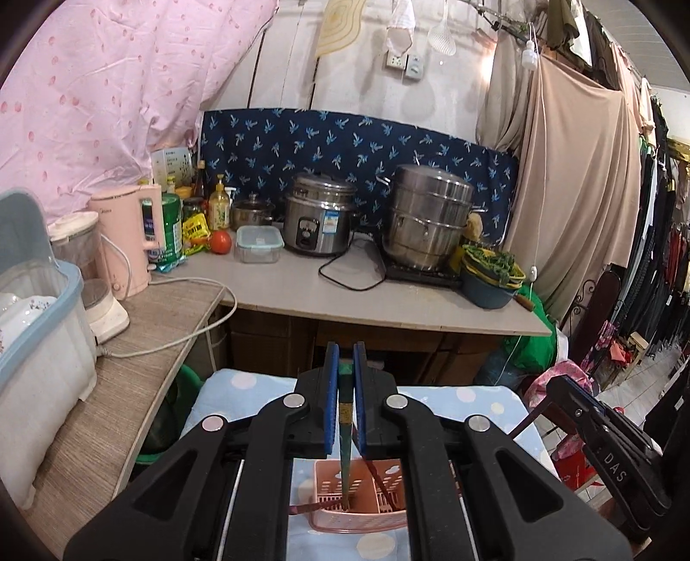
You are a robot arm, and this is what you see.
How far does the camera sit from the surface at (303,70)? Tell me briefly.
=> In camera coordinates, the surface at (303,70) has a depth of 89.1 cm.
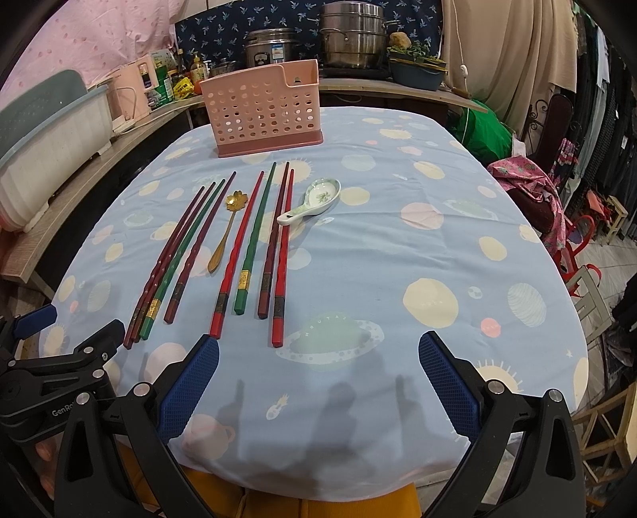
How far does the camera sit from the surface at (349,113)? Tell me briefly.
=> In camera coordinates, the surface at (349,113) has a depth of 49.4 cm.
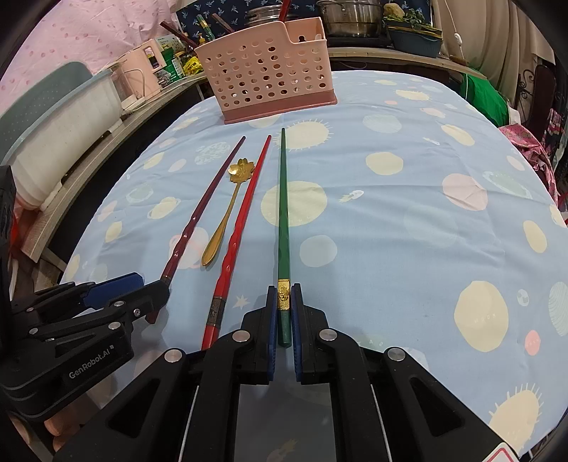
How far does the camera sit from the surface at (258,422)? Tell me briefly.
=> In camera coordinates, the surface at (258,422) has a depth of 8.7 cm.
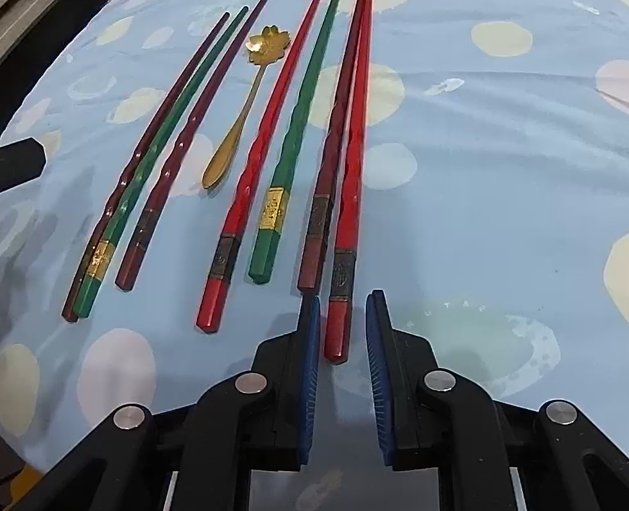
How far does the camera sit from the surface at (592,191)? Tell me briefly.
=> In camera coordinates, the surface at (592,191) has a depth of 12.8 cm.
